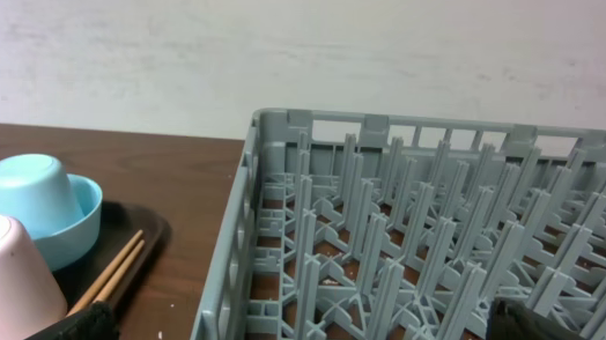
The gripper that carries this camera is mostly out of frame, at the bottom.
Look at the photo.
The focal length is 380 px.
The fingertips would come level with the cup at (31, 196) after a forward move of 0.194m.
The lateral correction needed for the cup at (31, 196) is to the left.
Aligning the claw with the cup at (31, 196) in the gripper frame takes 0.209m left and 0.051m down.
